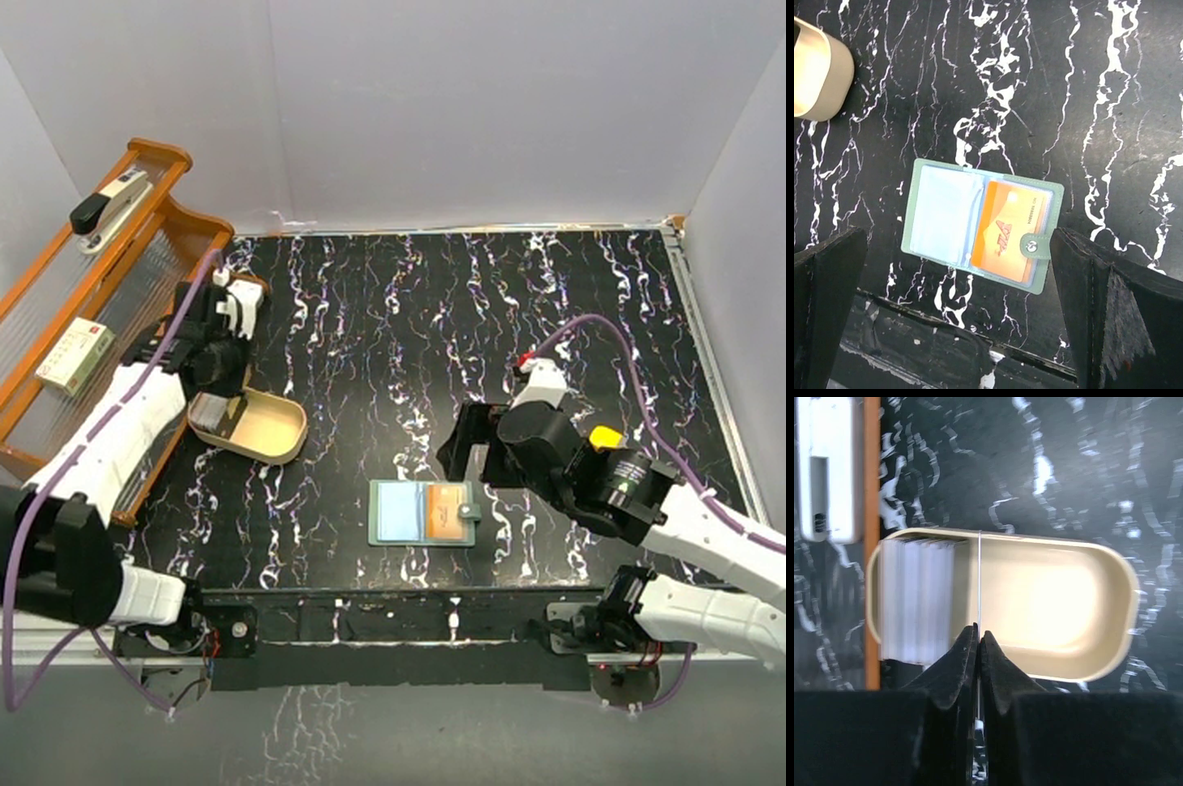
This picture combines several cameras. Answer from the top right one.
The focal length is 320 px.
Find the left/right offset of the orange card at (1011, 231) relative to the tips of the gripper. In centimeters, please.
4.3 cm to the right

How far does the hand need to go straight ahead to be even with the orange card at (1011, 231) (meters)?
Around 0.083 m

